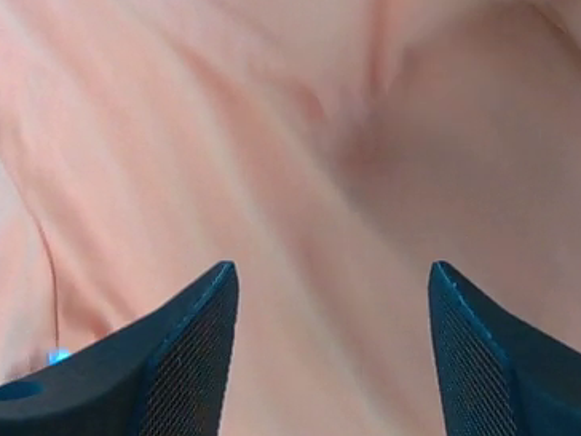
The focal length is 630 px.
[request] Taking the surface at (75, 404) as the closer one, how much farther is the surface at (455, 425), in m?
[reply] 0.045 m
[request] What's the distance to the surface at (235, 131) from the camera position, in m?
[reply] 0.204 m
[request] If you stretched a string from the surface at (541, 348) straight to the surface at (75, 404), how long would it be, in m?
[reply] 0.063 m
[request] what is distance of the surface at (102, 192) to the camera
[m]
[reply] 0.237 m
